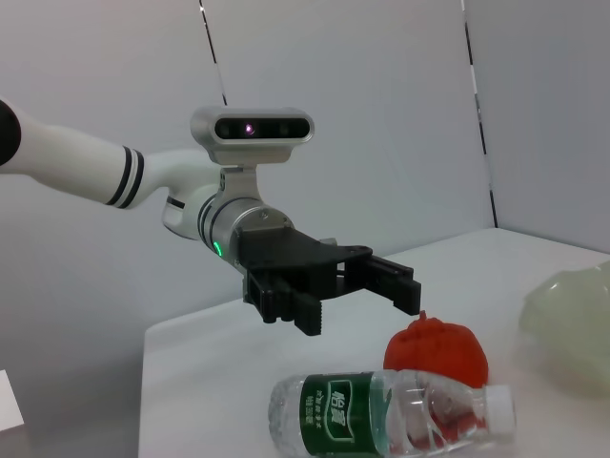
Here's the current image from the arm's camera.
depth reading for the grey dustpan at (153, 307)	not in view
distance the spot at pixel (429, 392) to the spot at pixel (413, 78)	24.6 inches
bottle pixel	(391, 414)
